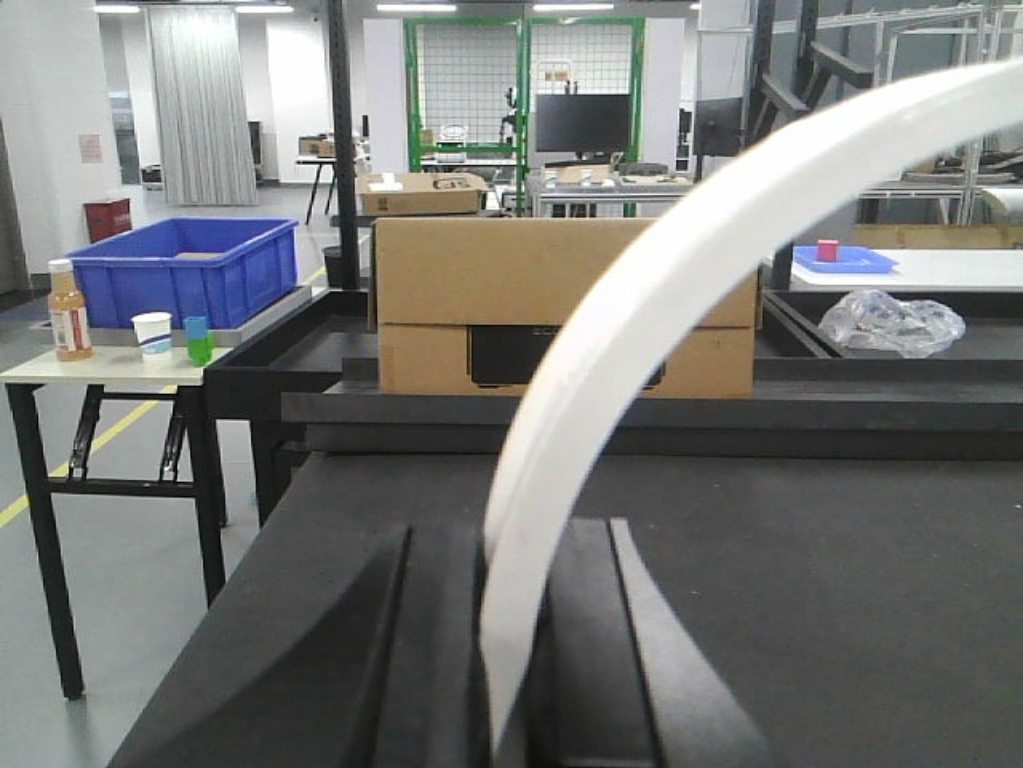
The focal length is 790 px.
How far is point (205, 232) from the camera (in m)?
1.766
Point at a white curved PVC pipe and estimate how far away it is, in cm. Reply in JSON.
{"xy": [672, 271], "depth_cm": 7.6}
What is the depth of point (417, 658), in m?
0.078
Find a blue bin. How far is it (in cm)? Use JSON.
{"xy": [183, 266], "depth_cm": 145.0}
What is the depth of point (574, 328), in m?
0.083
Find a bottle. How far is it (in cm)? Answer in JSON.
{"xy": [67, 311], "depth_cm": 139.7}
